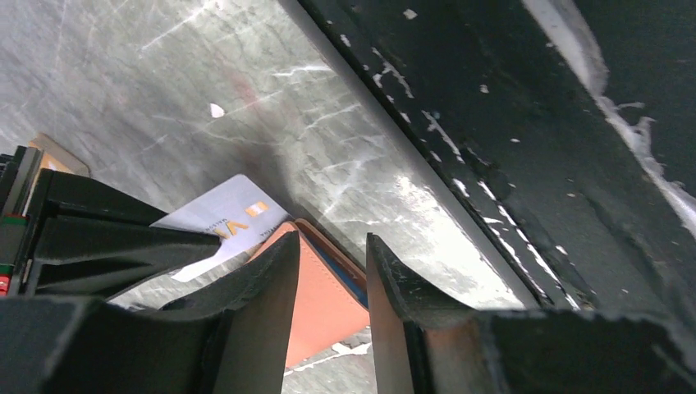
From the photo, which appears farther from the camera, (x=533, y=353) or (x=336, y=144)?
(x=336, y=144)

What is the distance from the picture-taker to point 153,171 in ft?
0.82

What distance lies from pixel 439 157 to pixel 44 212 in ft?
0.58

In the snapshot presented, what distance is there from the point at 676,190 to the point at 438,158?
0.09 metres

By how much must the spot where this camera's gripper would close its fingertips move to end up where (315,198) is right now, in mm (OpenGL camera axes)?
(-12, 18, -50)

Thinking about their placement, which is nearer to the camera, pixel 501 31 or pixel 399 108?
pixel 501 31

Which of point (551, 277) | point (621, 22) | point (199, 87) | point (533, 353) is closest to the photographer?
point (533, 353)

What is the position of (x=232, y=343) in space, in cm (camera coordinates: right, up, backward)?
(-2.0, -2.6, -6.3)

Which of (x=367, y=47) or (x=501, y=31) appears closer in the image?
(x=501, y=31)

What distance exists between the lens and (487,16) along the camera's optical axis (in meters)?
0.13

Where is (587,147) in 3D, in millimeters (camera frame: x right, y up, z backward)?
(90, 19, -132)

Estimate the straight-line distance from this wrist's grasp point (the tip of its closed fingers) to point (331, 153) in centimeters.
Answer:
5.3

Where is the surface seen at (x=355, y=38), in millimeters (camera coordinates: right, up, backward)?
(4, 69, -152)

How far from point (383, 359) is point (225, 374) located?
0.04m

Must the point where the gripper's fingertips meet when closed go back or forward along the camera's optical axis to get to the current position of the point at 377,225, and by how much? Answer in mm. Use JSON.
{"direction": "forward", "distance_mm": 41}

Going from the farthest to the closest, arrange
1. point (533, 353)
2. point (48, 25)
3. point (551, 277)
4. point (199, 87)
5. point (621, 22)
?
point (48, 25)
point (199, 87)
point (551, 277)
point (621, 22)
point (533, 353)

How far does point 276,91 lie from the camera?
18.1 cm

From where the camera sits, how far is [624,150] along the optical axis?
126mm

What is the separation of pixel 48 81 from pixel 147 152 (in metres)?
0.10

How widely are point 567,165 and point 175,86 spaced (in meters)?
0.21

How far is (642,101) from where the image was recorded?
0.12m

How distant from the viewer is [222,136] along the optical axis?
209 millimetres

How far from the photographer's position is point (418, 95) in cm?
15.1

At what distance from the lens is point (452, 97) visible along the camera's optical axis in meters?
0.14

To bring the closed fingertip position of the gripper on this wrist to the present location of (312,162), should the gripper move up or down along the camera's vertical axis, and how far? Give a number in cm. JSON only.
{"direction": "up", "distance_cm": 3.7}

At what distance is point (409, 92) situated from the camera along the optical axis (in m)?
0.15

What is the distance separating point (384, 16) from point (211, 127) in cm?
12.1
